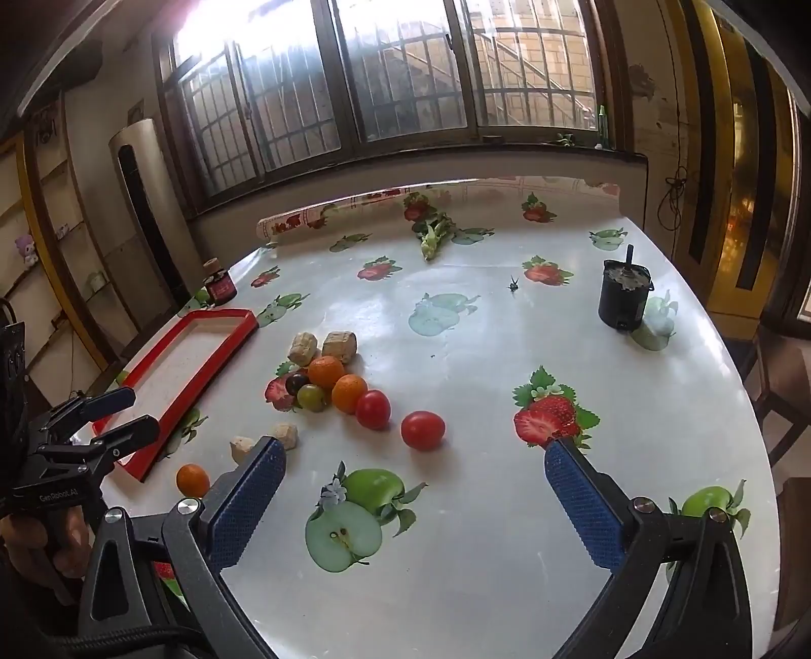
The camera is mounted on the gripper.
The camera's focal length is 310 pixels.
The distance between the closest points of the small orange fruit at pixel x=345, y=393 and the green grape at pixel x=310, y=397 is 2.5 cm.
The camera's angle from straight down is 55°.
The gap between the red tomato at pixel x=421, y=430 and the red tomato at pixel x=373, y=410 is 2.3 cm.
